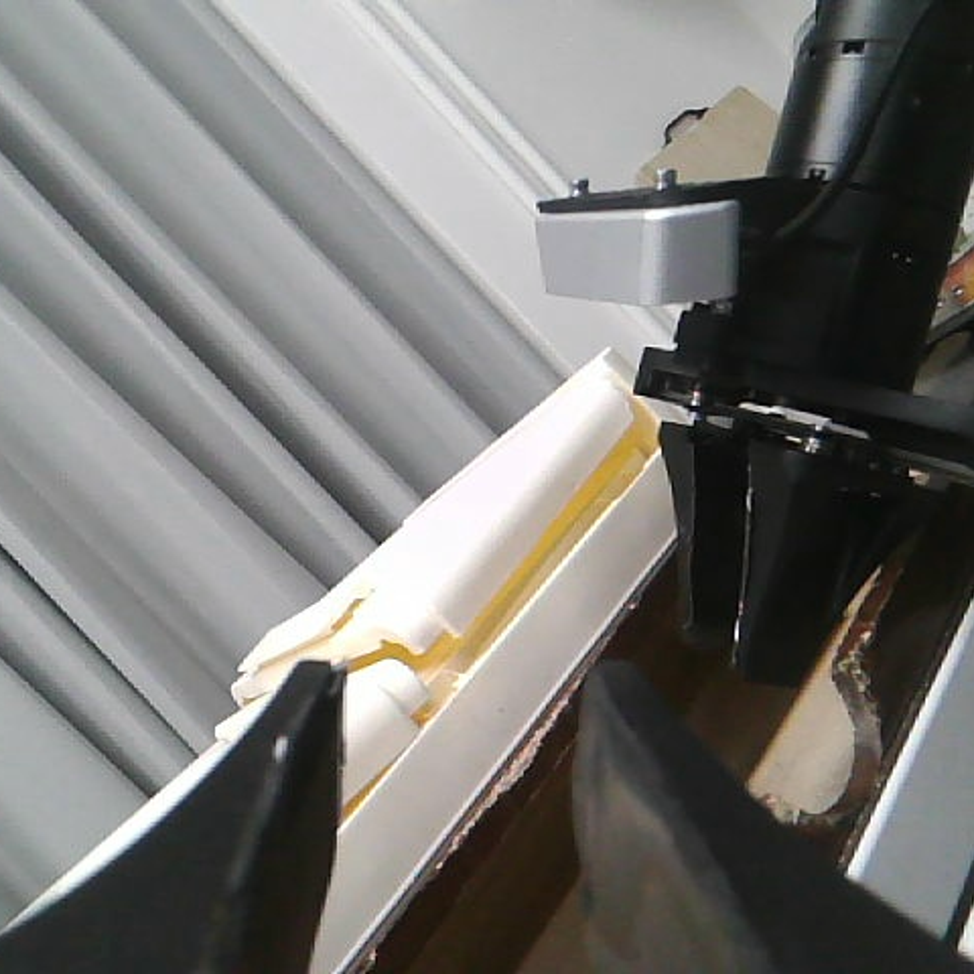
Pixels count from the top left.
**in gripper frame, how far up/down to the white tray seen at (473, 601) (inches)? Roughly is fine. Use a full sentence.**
For the arm to point straight at the white tray seen at (473, 601), its up/down shift in the tool frame is 4 in down.

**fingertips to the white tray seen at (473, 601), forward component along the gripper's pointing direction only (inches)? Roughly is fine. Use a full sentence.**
In the gripper's forward direction, the gap from the tips to the white tray seen at (473, 601) measures 8 in.

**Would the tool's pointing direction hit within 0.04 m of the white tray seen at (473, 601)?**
no

